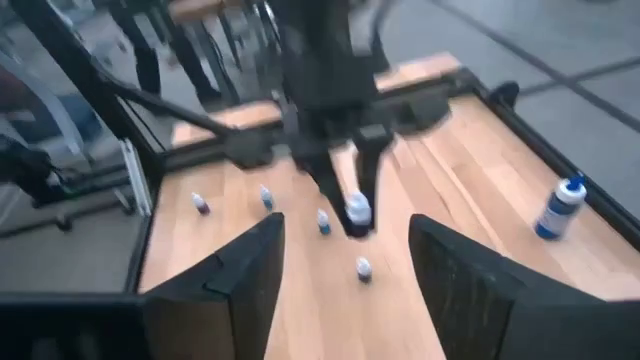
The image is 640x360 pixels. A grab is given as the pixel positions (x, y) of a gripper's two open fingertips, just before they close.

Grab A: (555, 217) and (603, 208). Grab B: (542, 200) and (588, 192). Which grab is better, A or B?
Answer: B

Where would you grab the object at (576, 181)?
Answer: [[543, 190], [590, 208]]

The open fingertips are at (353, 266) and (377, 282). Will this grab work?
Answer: Yes

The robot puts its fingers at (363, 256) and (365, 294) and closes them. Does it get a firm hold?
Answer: Yes

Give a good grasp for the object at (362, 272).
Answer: [[351, 277], [378, 272]]

